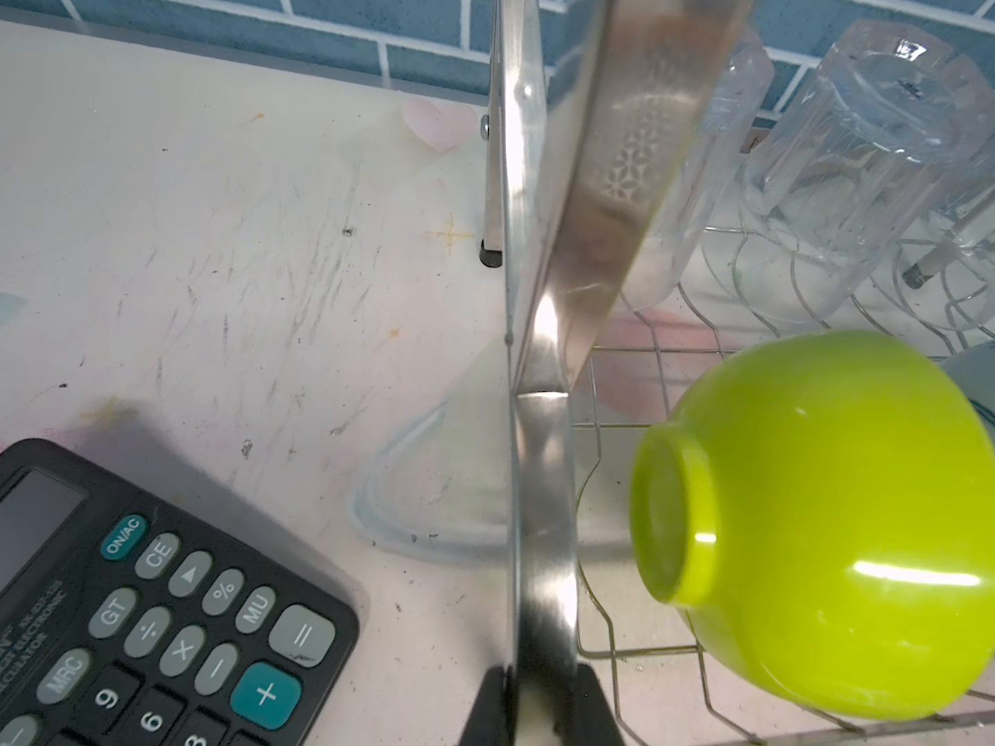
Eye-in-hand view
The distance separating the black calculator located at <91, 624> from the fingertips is 18.2 cm.
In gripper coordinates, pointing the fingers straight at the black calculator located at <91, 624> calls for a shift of 16.2 cm left and 5.2 cm down.
